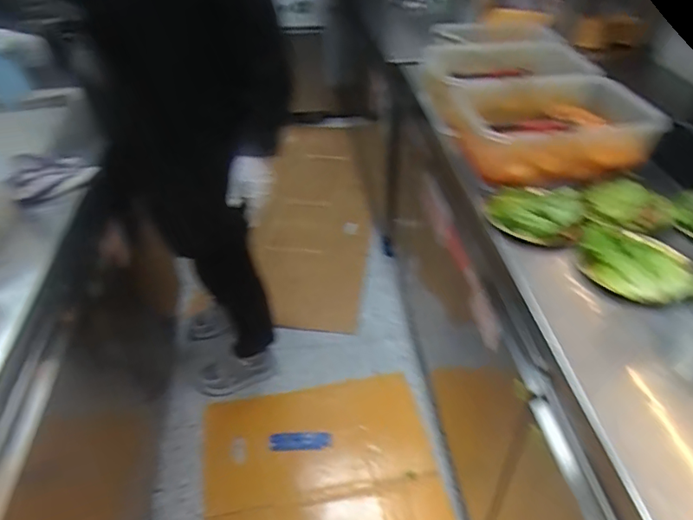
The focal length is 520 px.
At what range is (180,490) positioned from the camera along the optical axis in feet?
4.299

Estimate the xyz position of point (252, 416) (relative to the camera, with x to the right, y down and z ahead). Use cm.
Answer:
(-26.6, 44.2, 148.4)

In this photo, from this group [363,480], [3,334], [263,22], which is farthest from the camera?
[363,480]

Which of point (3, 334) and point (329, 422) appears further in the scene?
point (329, 422)

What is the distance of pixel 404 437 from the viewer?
4.849 ft

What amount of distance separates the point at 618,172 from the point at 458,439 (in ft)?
2.546

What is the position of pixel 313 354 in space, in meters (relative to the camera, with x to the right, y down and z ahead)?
(-0.103, 0.289, 1.612)

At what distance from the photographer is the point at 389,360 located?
1.623m

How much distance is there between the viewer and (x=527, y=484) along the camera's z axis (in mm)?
1152

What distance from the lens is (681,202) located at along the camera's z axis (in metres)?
0.901

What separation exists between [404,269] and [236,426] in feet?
2.394

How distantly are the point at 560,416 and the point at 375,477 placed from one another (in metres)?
0.829

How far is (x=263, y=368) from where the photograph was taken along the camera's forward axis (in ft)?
5.093

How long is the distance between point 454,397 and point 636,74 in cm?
106.5

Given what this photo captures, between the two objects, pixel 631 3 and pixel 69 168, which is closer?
pixel 69 168

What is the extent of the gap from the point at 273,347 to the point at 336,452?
34.9 cm

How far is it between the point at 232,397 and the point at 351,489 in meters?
0.445

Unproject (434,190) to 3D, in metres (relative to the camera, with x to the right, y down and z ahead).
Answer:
(0.211, -0.167, 1.259)

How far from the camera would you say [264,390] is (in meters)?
1.559

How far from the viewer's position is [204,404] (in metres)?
1.507

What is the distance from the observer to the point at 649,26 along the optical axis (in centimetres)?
140.8

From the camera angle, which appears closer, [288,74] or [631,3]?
[288,74]

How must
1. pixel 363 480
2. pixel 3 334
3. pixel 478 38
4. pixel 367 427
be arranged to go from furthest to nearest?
1. pixel 367 427
2. pixel 363 480
3. pixel 478 38
4. pixel 3 334
